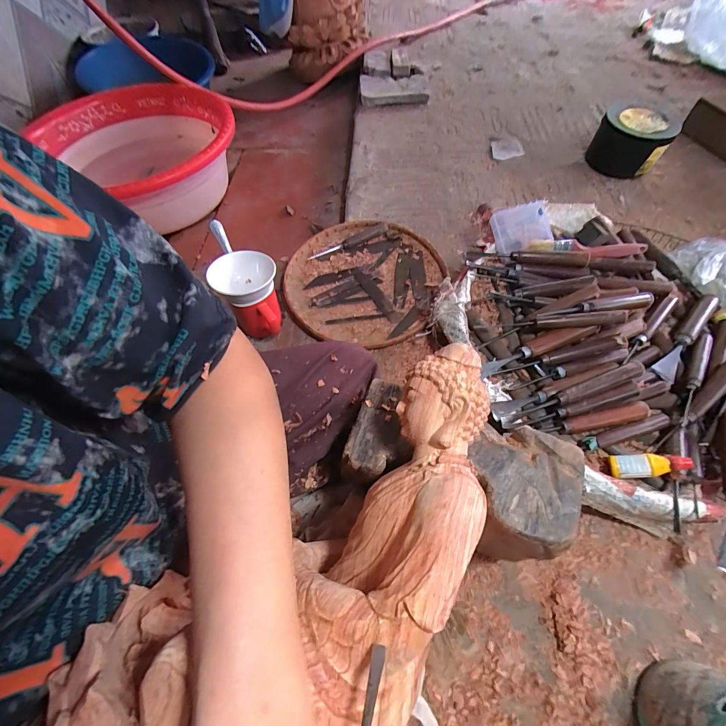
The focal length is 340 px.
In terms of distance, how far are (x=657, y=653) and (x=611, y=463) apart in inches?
7.31

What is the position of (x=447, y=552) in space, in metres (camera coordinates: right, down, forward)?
(0.049, 0.110, 0.199)

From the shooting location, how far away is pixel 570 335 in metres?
0.46

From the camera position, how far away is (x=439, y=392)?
0.27 meters

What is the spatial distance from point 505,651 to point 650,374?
37.5 centimetres

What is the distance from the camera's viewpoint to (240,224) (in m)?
0.84

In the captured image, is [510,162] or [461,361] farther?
[510,162]

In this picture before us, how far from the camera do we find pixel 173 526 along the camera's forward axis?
0.32m

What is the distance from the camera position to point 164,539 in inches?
12.03

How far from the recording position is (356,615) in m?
0.19

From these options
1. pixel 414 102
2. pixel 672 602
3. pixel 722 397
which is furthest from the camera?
pixel 414 102

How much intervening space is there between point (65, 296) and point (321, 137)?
1074 mm

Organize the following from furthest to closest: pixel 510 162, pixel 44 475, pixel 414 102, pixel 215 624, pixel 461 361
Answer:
pixel 414 102
pixel 510 162
pixel 461 361
pixel 44 475
pixel 215 624

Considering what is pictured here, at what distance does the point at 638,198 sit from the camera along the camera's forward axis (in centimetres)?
70.8

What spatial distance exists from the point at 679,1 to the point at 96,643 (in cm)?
183.4

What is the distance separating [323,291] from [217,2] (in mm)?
1650

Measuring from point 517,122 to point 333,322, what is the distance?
0.72 m

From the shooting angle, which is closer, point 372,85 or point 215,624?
point 215,624

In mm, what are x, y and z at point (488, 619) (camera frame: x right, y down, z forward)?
(137, 280, 373)

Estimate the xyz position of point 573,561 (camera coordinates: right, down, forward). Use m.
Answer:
(0.241, 0.227, 0.393)

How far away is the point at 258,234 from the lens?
81.5 cm

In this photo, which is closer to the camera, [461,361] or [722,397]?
[461,361]

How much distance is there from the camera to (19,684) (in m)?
0.19
